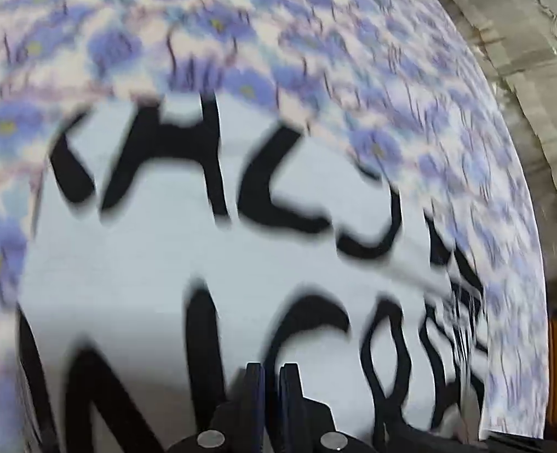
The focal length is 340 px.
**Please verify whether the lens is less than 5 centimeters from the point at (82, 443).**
No

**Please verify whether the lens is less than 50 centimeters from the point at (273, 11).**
Yes

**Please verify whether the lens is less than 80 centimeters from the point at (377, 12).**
Yes

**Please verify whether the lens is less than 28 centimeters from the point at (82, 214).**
Yes

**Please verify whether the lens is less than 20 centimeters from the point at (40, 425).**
Yes

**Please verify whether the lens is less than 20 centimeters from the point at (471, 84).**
No

